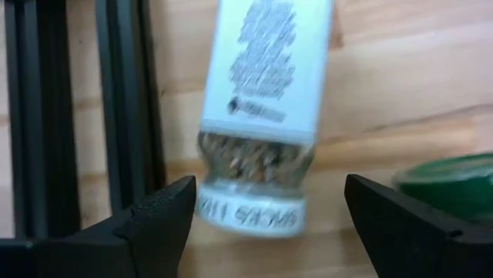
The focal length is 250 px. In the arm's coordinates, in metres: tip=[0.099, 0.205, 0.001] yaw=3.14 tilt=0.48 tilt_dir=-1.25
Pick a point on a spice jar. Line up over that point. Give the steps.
Spice jar: pixel (261, 115)
Spot straight below the gripper: (272, 185)
Offset right in the image ≈ 0.000 m
Offset up in the image ≈ 0.024 m
Image right, in the arm's axes = (cos(yaw), sin(yaw)) = (cos(3.14), sin(3.14)) = (-1.000, 0.002)
Image up, in the arm's axes = (-sin(yaw), cos(yaw)) = (-0.002, -1.000)
Move = offset right * image right + offset up * image up = 0.000 * (-1.000, 0.002) + 0.024 * (-0.002, -1.000) = (0.000, -0.024) m
Target = tip + move = (0.099, 0.205) + (0.000, -0.024) = (0.099, 0.181) m
Length of the move = sqrt(0.000^2 + (-0.024)^2) = 0.024 m
Already lined up (within 0.02 m)? 0.024 >= 0.02, so no
